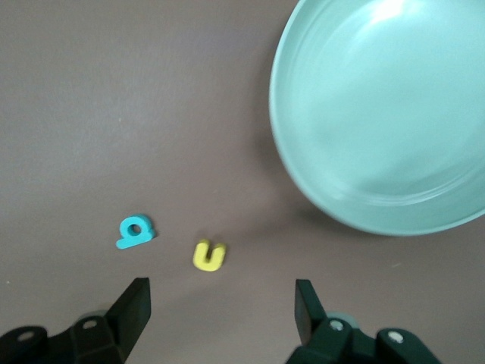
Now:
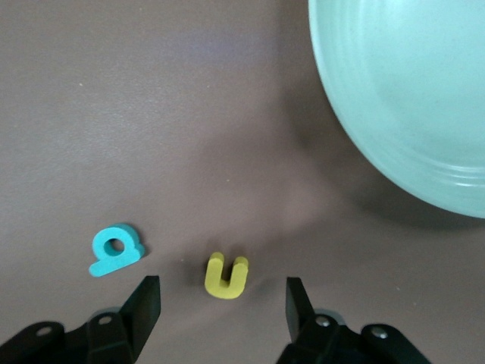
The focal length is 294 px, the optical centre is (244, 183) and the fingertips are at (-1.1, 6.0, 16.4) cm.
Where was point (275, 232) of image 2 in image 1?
[244, 228]
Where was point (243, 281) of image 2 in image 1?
[220, 260]
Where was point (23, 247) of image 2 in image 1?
[70, 225]
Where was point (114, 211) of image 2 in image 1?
[136, 206]
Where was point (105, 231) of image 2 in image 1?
[129, 219]
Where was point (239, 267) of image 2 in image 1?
[219, 250]
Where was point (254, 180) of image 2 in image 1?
[232, 193]
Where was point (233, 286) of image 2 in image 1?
[213, 262]
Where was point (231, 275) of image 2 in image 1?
[213, 255]
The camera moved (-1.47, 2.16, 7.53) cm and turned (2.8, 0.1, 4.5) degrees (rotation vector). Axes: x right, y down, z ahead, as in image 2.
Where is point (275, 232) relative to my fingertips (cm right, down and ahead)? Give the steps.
In image 1: (244, 228)
Lens distortion: small
Without the rotation = (244, 228) rotated by (-2.8, -0.1, -4.5) degrees = (248, 243)
Disparity in x = 248 - 275 = -27 px
Pixels from centre = 248 - 244 = 4 px
Depth = (focal length * move right - pixels from centre * move ahead) / disparity = (294 * (-1.47) - 4 * 7.53) / (-27) = (-432.18 - 30.12) / (-27) = -462.3 / (-27) = 17.1 cm
Right of the camera = (x - centre x) * depth / focal length = (275 - 244) * 17.1 / 294 = 1.8 cm
Down from the camera = (y - centre y) * depth / focal length = (232 - 183) * 17.1 / 294 = 2.9 cm
From the fingertips = (right, down, depth) - fingertips = (1.8, 2.9, 17.1) - (-1.1, 6.0, 16.4) = (2.9, -3.1, 0.7) cm
Is that point where the fingertips would close? no
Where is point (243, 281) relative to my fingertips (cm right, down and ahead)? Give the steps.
In image 1: (220, 260)
Lens distortion: small
Without the rotation = (220, 260) rotated by (-2.8, -0.1, -4.5) degrees = (226, 277)
Disparity in x = 226 - 243 = -17 px
Pixels from centre = 226 - 244 = -18 px
Depth = (focal length * move right - pixels from centre * move ahead) / disparity = (294 * (-1.47) - (-18) * 7.53) / (-17) = (-432.18 - (-135.54)) / (-17) = -296.64 / (-17) = 17.4 cm
Right of the camera = (x - centre x) * depth / focal length = (243 - 244) * 17.4 / 294 = -0.1 cm
Down from the camera = (y - centre y) * depth / focal length = (281 - 183) * 17.4 / 294 = 5.8 cm
From the fingertips = (right, down, depth) - fingertips = (-0.1, 5.8, 17.4) - (-1.1, 6.0, 16.4) = (1.0, -0.2, 1.0) cm
Is that point where the fingertips would close? maybe
